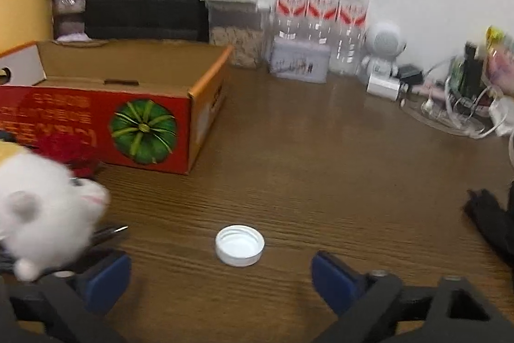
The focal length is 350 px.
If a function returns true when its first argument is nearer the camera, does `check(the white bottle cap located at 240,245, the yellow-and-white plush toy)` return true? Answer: No.
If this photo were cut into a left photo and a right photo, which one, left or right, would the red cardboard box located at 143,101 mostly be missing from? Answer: Right.
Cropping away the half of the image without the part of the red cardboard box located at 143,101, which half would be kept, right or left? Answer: Left.
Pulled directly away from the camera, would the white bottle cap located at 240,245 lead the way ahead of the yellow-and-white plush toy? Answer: Yes.
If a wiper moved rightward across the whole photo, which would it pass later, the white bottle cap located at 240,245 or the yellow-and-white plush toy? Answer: The white bottle cap.
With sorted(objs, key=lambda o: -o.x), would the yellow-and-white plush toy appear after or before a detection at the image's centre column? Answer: After.
